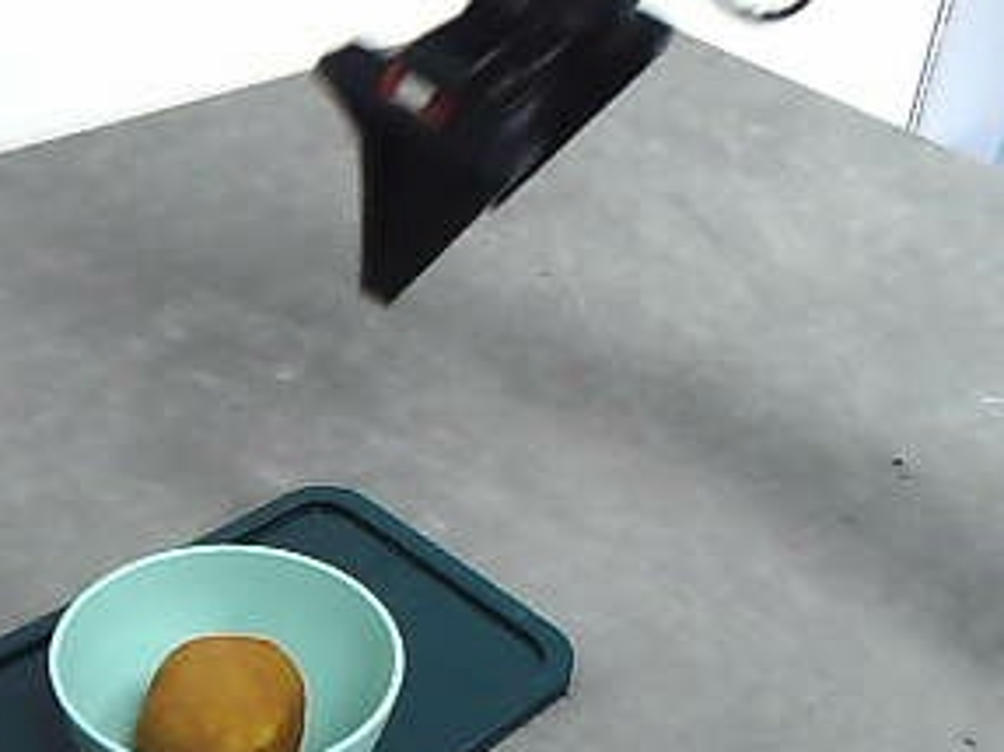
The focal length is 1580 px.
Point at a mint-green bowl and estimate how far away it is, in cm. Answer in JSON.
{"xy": [173, 596], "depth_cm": 59.9}
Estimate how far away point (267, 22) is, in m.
1.045
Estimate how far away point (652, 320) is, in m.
0.881
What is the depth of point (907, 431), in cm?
82.6
